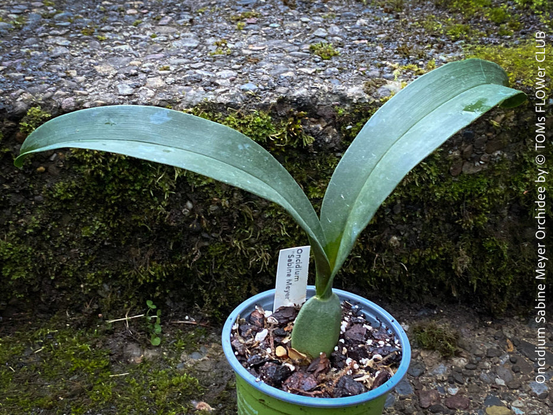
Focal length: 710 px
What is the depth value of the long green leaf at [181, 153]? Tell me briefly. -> It's roughly 412 millimeters from the lens.
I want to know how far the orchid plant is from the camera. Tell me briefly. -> It's roughly 438 millimeters from the lens.
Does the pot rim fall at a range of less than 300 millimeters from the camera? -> no
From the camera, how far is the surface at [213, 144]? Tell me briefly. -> 424 millimeters from the camera.
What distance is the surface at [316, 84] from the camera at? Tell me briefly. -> That's 622 millimeters.
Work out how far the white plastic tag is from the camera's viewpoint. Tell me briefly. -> That's 522 millimeters.
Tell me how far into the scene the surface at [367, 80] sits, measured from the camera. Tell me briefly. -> The camera is 636 millimeters from the surface at [367, 80].
